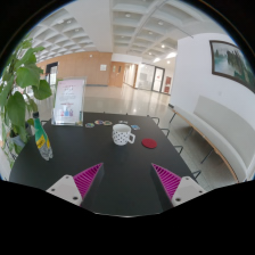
Input: What's the minimum gripper opening that fits around the white mug at <122, 134>?
Output: 10.5 centimeters
Input: Looking at this photo, what's the depth of the white mug at <122, 134>?
Output: 46.3 centimeters
Input: What's the 3D distance the white mug at <122, 134> to the white sign board at <70, 102>?
Output: 42.2 centimeters
